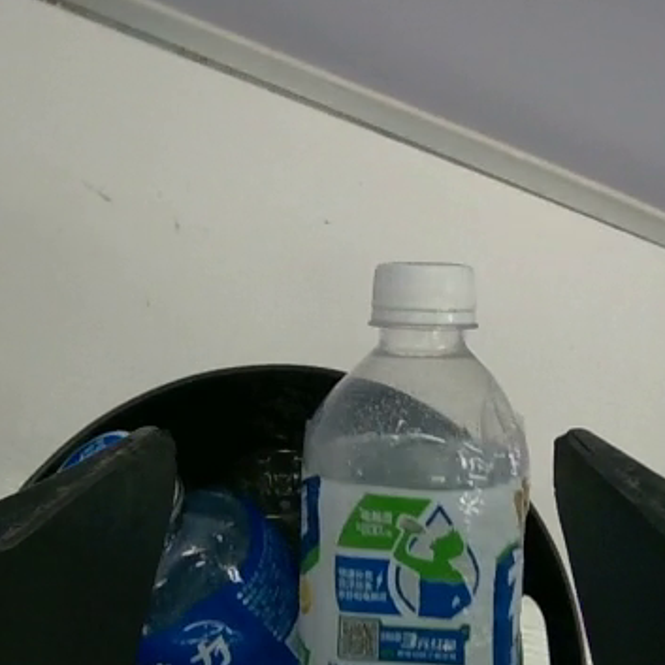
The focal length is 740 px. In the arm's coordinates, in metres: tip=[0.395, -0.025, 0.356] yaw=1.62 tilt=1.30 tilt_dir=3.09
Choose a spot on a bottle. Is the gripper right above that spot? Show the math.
Bottle: at (360, 460)
Going straight down, the gripper lands at: (301, 496)
Error right in the picture ≈ 0.012 m
Error up in the picture ≈ 0.007 m
Picture right, in the arm's axes = (cos(yaw), sin(yaw)) = (cos(1.62), sin(1.62)) = (-0.049, 0.999)
Picture up, in the arm's axes = (-sin(yaw), cos(yaw)) = (-0.999, -0.049)
Move = error right × picture right + error up × picture up = 0.012 × (-0.049, 0.999) + 0.007 × (-0.999, -0.049) = (-0.008, 0.012) m
Target = tip + move = (0.395, -0.025) + (-0.008, 0.012) = (0.387, -0.013) m
Length of the move = √((-0.008)² + 0.012²) = 0.014 m
Lined up (within 0.02 m)? 0.014 < 0.02, so yes
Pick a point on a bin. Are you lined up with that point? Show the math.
Bin: at (272, 415)
Going straight down, the gripper lands at: (301, 496)
Error right in the picture ≈ -0.001 m
Error up in the picture ≈ 0.041 m
Picture right, in the arm's axes = (cos(yaw), sin(yaw)) = (cos(1.62), sin(1.62)) = (-0.049, 0.999)
Picture up, in the arm's axes = (-sin(yaw), cos(yaw)) = (-0.999, -0.049)
Move = error right × picture right + error up × picture up = -0.001 × (-0.049, 0.999) + 0.041 × (-0.999, -0.049) = (-0.041, -0.003) m
Target = tip + move = (0.395, -0.025) + (-0.041, -0.003) = (0.354, -0.028) m
Length of the move = √((-0.041)² + (-0.003)²) = 0.041 m
Lined up (within 0.02 m)? 0.041 ≥ 0.02, so no
